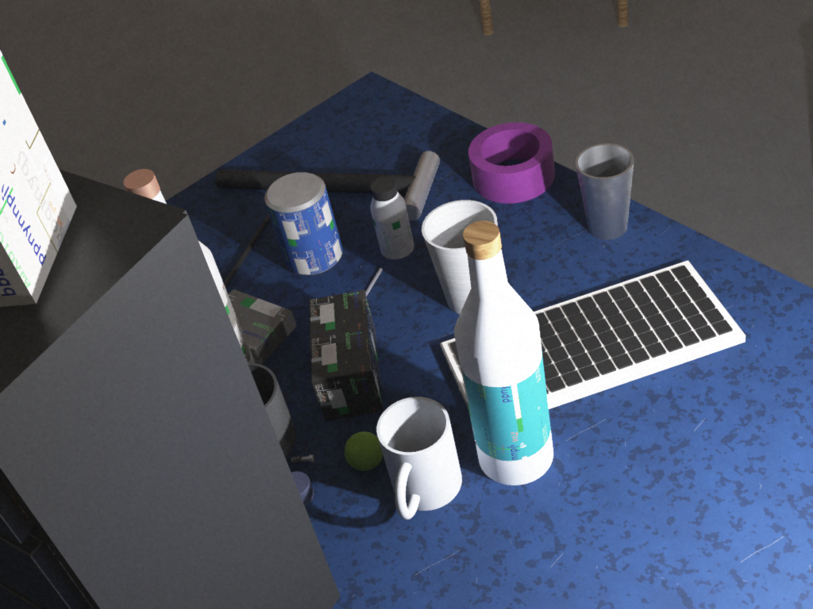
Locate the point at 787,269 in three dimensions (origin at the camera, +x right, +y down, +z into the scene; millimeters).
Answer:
(798, -74, 2268)

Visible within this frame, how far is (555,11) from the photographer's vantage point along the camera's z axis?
3.142m

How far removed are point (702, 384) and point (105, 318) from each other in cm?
68.1

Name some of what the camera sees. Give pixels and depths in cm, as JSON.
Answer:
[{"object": "cup", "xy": [606, 191], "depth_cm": 124.1}, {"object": "pen", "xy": [247, 251], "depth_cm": 139.1}]

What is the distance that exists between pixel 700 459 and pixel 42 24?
315.8cm

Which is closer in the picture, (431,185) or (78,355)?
(78,355)

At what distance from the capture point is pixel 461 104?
2.889 metres

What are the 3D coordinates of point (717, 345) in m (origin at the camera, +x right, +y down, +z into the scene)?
(0.328, 0.043, 1.144)

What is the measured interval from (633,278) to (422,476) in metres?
0.368

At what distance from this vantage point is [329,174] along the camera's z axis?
1445 mm

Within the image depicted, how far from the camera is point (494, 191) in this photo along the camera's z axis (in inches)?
54.19

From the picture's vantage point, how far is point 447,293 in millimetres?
1237

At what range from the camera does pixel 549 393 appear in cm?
113.2

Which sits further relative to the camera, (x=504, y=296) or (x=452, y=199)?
(x=452, y=199)

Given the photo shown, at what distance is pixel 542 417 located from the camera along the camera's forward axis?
102.7cm

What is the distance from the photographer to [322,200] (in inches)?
50.65

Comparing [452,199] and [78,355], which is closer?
[78,355]

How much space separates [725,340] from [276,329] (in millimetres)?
499
